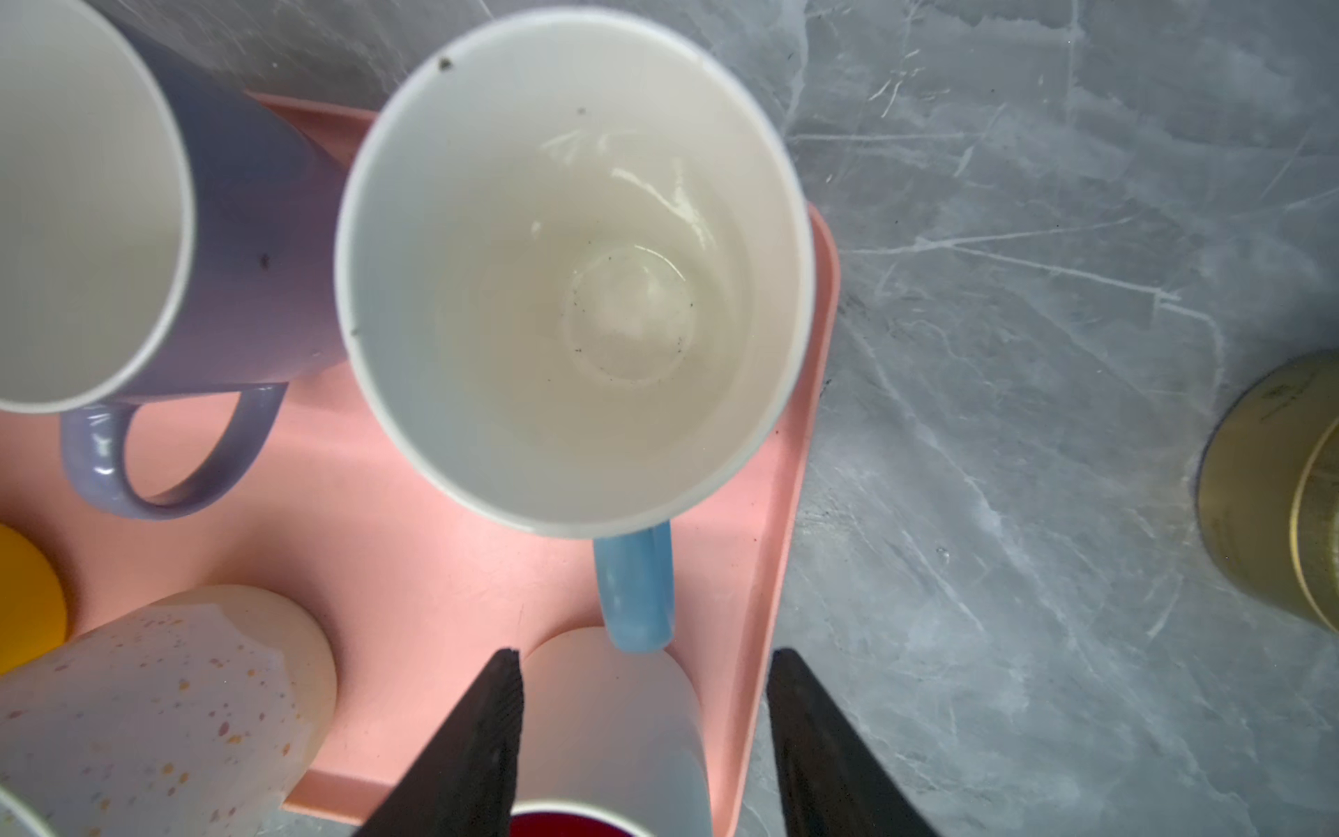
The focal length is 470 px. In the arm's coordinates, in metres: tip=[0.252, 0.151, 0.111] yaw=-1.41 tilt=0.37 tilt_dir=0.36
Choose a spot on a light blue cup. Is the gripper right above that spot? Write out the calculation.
Light blue cup: pixel (639, 341)
Spot straight below the gripper: (650, 656)
Offset right in the image ~ -0.010 m
Offset up in the image ~ 0.063 m
Image right, in the arm's axes = (cos(yaw), sin(yaw)) = (cos(-1.41), sin(-1.41)) = (0.160, -0.987)
Image up, in the arm's axes = (-sin(yaw), cos(yaw)) = (0.987, 0.160)
Move = offset right * image right + offset up * image up = -0.010 * (0.160, -0.987) + 0.063 * (0.987, 0.160) = (0.061, 0.020) m
Target = tip + move = (0.252, 0.151) + (0.061, 0.020) = (0.313, 0.171) m
Length of the move = sqrt(0.061**2 + 0.020**2) = 0.064 m
Lined up (within 0.02 m)? 0.064 >= 0.02, so no
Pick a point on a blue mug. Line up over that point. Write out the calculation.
Blue mug: pixel (230, 210)
Spot straight below the gripper: (650, 656)
Offset right in the image ~ -0.098 m
Offset up in the image ~ 0.090 m
Image right, in the arm's axes = (cos(yaw), sin(yaw)) = (cos(-1.41), sin(-1.41)) = (0.160, -0.987)
Image up, in the arm's axes = (-sin(yaw), cos(yaw)) = (0.987, 0.160)
Move = offset right * image right + offset up * image up = -0.098 * (0.160, -0.987) + 0.090 * (0.987, 0.160) = (0.073, 0.111) m
Target = tip + move = (0.252, 0.151) + (0.073, 0.111) = (0.325, 0.262) m
Length of the move = sqrt(0.073**2 + 0.111**2) = 0.133 m
Lined up before the move (within 0.02 m)? 0.133 >= 0.02, so no
